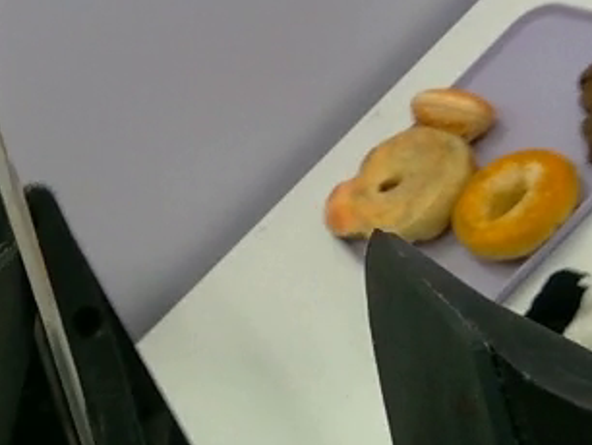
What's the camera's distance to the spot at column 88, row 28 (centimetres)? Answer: Approx. 70.7 centimetres
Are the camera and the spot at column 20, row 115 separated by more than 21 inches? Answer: Yes
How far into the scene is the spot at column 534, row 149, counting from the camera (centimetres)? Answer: Approx. 60.4 centimetres
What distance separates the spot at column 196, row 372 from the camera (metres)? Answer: Approx. 0.756 metres
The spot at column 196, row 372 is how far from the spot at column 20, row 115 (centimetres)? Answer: Approx. 30.4 centimetres
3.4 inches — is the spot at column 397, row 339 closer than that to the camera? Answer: No
